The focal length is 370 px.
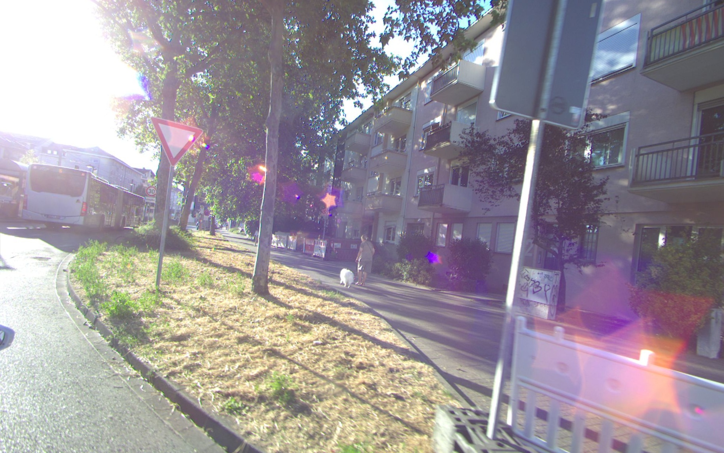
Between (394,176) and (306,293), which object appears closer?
(306,293)

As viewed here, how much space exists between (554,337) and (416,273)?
7140mm

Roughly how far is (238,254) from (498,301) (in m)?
11.7

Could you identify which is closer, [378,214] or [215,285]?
[215,285]

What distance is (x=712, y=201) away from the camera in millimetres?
8540

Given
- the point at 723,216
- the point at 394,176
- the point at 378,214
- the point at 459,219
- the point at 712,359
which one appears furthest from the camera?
the point at 378,214

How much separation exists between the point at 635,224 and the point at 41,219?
76.7 feet

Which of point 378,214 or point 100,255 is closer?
point 100,255

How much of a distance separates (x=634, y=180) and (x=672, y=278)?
9.45ft

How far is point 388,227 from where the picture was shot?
26.2 m

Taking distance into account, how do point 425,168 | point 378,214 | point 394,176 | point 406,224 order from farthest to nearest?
1. point 378,214
2. point 394,176
3. point 406,224
4. point 425,168

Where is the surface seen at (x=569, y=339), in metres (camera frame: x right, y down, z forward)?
(3.82, 1.83, 6.92)

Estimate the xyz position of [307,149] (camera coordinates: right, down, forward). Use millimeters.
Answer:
(-4837, -7176, 31872)

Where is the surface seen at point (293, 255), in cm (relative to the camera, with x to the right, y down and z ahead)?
(-442, 117, 2352)

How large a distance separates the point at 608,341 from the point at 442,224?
515 inches

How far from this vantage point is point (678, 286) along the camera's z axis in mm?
6981

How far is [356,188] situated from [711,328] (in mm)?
28331

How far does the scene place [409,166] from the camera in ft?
77.9

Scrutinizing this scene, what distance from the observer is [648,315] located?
24.3 ft

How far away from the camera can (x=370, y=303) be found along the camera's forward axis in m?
8.49

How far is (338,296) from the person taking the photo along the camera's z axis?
836 centimetres

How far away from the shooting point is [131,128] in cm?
2081

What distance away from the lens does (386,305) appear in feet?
27.7
